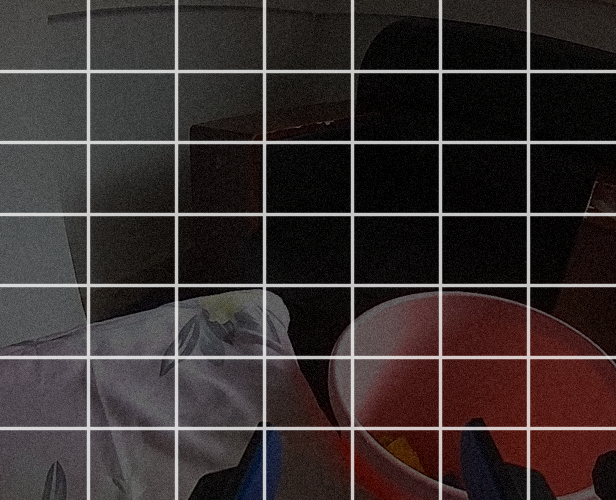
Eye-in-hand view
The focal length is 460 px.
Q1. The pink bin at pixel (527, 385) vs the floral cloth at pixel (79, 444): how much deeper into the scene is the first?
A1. The pink bin at pixel (527, 385) sits 94 mm further back.

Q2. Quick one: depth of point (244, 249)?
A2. I'd estimate 879 mm.

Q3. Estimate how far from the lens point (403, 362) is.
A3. Around 386 mm.

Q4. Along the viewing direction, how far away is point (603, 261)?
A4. I'd say 490 mm.

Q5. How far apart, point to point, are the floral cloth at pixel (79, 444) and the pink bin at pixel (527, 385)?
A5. It's about 369 mm.

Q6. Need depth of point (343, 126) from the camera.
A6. Roughly 999 mm from the viewpoint.

